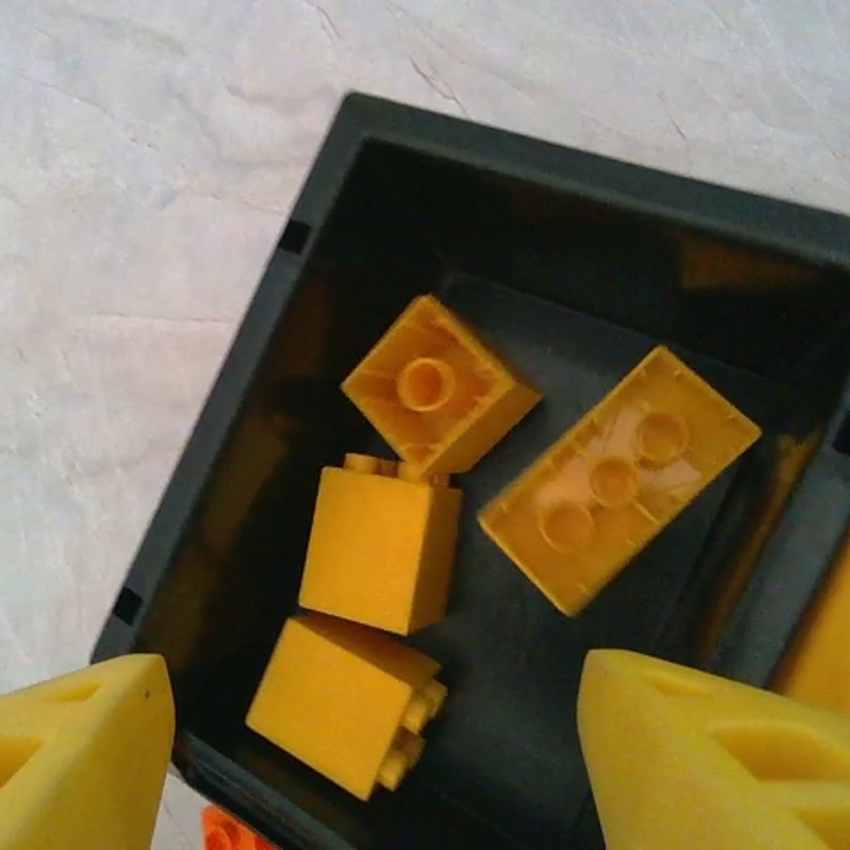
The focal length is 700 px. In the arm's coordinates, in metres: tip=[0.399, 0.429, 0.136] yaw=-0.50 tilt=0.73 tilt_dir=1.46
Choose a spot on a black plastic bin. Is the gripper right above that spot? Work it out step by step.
Black plastic bin: pixel (215, 480)
Spot straight below the gripper: (502, 625)
Gap right in the picture ≈ -0.051 m
Gap up in the picture ≈ 0.036 m
Picture right, in the arm's axes = (cos(yaw), sin(yaw)) = (cos(-0.50), sin(-0.50)) = (0.878, -0.479)
Picture up, in the arm's axes = (-sin(yaw), cos(yaw)) = (0.479, 0.878)
Move = gap right × picture right + gap up × picture up = -0.051 × (0.878, -0.479) + 0.036 × (0.479, 0.878) = (-0.028, 0.056) m
New position = tip + move = (0.399, 0.429) + (-0.028, 0.056) = (0.371, 0.485) m
Distance to move = √((-0.028)² + 0.056²) = 0.063 m
Lined up (within 0.02 m)? 0.063 ≥ 0.02, so no
